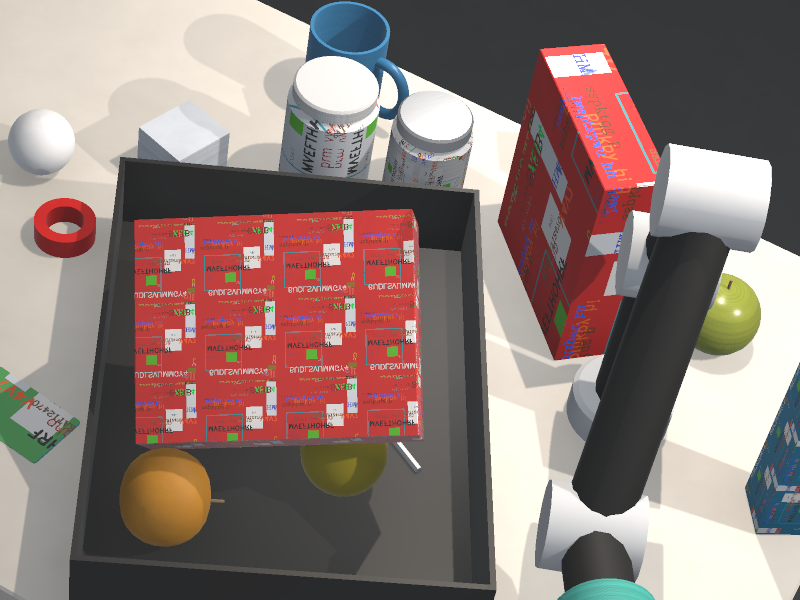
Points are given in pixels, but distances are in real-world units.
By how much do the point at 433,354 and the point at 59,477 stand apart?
0.327 meters

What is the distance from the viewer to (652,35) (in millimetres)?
3145

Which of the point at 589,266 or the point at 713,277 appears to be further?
the point at 589,266

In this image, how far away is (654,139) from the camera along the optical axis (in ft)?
9.795

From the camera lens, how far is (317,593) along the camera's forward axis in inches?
56.32

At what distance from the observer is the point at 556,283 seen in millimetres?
1653

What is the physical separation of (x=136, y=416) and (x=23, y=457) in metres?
0.137

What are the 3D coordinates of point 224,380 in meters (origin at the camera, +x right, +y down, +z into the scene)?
(-0.126, 0.058, 1.452)

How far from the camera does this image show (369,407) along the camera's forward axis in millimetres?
1441

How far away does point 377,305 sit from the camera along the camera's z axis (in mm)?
1452

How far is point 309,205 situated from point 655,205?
0.402 meters

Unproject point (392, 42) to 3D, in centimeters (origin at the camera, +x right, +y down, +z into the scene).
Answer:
(-1.1, -38.9, 305.2)

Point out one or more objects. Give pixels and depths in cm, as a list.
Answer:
- block (184, 137): 172.9 cm
- ball (41, 141): 170.1 cm

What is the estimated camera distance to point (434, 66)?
3028 mm

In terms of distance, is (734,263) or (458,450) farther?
(734,263)

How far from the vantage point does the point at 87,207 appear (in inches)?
66.87

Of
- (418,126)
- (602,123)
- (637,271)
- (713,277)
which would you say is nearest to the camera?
(713,277)

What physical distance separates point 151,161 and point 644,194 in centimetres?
41.2
